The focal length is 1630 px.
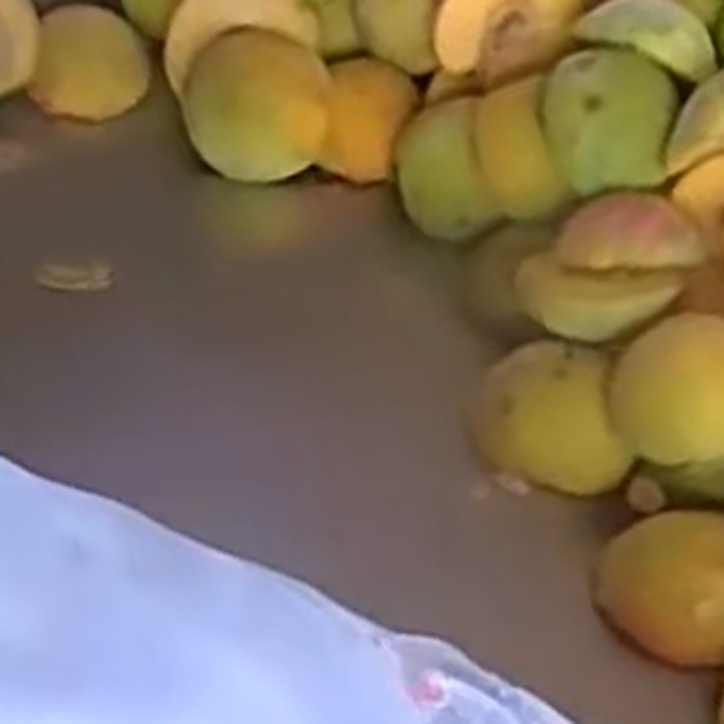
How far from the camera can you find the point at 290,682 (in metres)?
0.303

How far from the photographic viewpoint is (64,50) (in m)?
0.708

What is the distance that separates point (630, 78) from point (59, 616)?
434 millimetres

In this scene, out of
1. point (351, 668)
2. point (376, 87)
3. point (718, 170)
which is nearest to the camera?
point (351, 668)

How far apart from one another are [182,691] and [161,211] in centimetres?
46.3

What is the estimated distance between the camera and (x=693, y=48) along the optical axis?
656mm

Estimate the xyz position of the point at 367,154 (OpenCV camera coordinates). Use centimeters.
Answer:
(0.2, -8.8, 70.9)

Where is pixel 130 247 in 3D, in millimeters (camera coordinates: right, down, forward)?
(-104, -51, 731)

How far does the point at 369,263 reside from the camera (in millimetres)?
726

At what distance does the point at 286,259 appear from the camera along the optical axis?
732 mm

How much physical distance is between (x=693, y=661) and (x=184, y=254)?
29.6 centimetres

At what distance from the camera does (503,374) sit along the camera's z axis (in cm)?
64.1

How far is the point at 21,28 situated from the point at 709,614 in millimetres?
359

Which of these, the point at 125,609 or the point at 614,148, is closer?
the point at 125,609

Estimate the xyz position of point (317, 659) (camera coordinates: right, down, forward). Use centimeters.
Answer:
(-0.8, 5.7, 31.0)

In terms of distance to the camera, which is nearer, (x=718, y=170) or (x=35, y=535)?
(x=35, y=535)

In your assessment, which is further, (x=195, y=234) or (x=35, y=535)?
(x=195, y=234)

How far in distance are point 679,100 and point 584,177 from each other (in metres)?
0.047

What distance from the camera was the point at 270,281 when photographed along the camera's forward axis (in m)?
0.731

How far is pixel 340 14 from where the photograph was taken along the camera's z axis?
0.730 metres

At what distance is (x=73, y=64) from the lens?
710mm

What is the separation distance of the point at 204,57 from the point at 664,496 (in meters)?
0.270

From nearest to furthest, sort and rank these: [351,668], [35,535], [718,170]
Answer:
[35,535] < [351,668] < [718,170]
